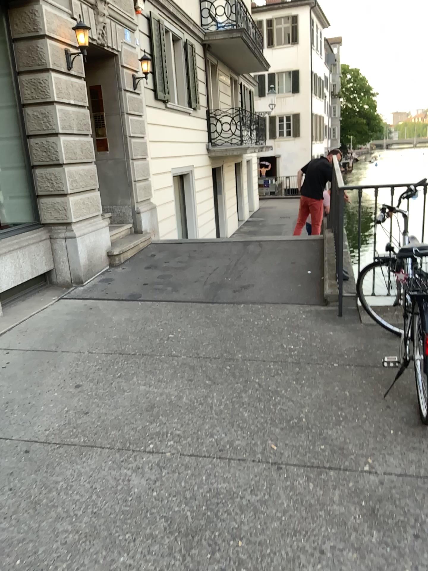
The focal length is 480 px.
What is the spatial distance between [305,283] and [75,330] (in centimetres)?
234

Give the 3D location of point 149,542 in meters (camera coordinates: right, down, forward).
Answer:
(-0.25, 1.00, 1.85)

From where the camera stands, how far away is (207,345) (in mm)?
3668

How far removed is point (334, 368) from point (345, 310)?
49.8 inches

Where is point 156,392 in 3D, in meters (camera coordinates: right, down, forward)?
(-0.37, 0.68, 2.98)

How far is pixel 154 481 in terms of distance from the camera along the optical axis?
219 cm

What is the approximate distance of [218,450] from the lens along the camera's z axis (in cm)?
240

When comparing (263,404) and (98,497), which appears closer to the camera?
(98,497)

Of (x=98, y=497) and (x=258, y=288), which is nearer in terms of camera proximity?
(x=98, y=497)

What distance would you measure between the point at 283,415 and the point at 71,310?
274cm

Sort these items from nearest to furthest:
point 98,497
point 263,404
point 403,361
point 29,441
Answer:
1. point 98,497
2. point 29,441
3. point 263,404
4. point 403,361

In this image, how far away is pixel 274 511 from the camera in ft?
6.52

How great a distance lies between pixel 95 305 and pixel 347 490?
3286 mm

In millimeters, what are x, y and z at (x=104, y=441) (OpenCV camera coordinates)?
(-577, 827, 2502)

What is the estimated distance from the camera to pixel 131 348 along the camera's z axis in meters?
3.69

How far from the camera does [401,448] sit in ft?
7.70

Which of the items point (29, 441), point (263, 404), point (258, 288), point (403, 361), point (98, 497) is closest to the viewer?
point (98, 497)

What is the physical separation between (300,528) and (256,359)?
1.59 m

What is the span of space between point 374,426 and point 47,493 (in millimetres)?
1662

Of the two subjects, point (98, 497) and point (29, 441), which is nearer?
point (98, 497)

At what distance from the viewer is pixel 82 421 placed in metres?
2.69

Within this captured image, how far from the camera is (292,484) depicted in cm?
213

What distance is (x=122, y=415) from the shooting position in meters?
2.74
